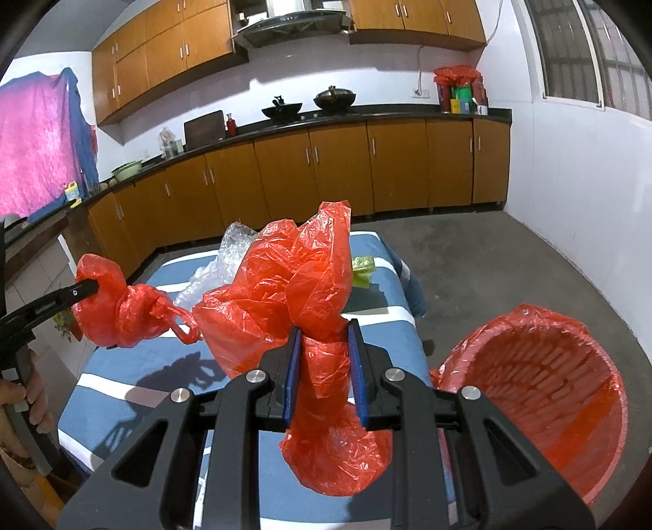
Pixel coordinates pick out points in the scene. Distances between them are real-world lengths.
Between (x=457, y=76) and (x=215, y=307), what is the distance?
2.30 metres

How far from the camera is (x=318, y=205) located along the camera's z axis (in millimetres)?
1720

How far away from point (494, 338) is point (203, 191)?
1.89 metres

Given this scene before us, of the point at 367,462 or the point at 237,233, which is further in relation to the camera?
the point at 237,233

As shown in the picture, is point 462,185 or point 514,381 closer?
point 514,381

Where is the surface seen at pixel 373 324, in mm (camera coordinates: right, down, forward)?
(60, 76, 311)

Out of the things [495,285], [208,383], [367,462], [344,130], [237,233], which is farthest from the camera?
[344,130]

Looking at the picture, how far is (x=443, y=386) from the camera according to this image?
0.21 m

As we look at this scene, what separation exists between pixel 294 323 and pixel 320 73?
222.9cm

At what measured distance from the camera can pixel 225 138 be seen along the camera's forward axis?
1870 millimetres

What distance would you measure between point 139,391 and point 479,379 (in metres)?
0.47

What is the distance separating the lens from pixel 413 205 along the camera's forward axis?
1709 mm

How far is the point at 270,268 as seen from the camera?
12.3cm

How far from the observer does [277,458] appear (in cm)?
17.7

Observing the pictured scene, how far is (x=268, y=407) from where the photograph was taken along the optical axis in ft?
0.21

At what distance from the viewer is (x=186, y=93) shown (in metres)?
1.66

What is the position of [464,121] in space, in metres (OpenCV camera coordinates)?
(0.964, -0.999, 1.351)
